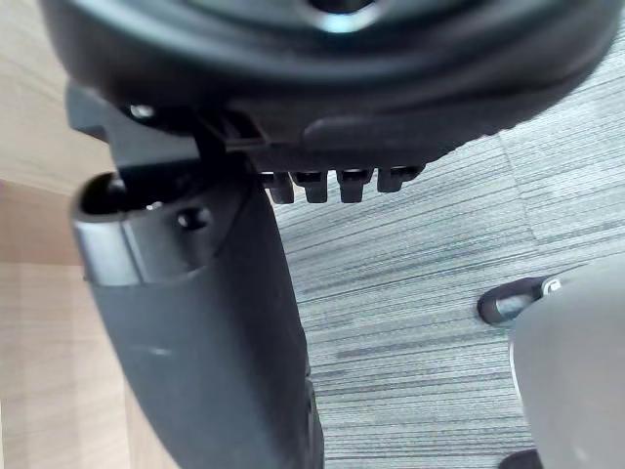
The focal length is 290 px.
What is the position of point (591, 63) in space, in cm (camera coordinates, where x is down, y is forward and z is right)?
(-3.1, 5.0, 4.8)

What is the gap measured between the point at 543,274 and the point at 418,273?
0.637ft

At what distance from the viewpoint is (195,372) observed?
59 mm

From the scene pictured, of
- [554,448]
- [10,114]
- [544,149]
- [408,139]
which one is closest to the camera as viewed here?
[408,139]

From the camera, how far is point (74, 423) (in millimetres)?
577

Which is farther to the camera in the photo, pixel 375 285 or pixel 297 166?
pixel 375 285

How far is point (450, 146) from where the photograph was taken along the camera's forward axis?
0.219 feet

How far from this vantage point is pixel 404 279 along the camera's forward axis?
1.842 ft

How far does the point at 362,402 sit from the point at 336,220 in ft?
1.19

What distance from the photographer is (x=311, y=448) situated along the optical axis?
89 millimetres

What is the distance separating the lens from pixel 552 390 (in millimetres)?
161

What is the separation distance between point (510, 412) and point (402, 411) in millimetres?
173

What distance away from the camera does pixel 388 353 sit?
55.8 centimetres

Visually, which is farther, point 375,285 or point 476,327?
point 375,285

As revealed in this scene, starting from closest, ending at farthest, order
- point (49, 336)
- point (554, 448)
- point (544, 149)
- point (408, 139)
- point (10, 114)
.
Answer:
point (408, 139), point (554, 448), point (10, 114), point (544, 149), point (49, 336)

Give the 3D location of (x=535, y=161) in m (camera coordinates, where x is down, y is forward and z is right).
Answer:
(-0.131, 0.498, 0.370)

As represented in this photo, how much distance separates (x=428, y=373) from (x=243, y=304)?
22.05 inches

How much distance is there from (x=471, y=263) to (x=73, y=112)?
567mm

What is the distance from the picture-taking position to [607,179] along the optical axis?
0.46 meters

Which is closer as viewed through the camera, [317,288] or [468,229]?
[468,229]

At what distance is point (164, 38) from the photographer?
41 mm

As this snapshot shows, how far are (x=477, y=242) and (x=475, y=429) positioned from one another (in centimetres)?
31.5

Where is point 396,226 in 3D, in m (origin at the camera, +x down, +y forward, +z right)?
(-0.024, 0.577, 0.155)
